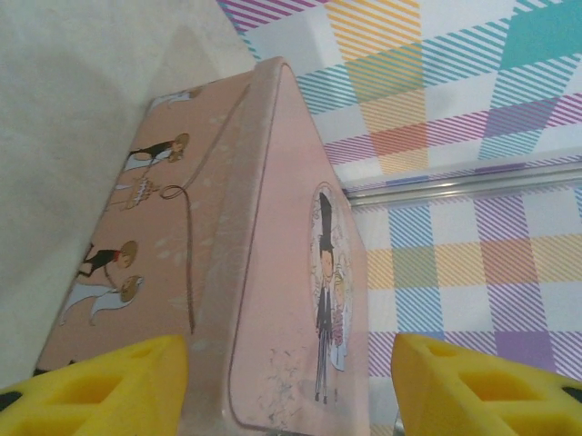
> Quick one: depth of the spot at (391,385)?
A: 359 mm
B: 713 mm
B: 713 mm
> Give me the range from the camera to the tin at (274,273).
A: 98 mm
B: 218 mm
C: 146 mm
C: 146 mm
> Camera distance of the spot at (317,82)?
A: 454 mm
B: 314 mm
A: 454 mm
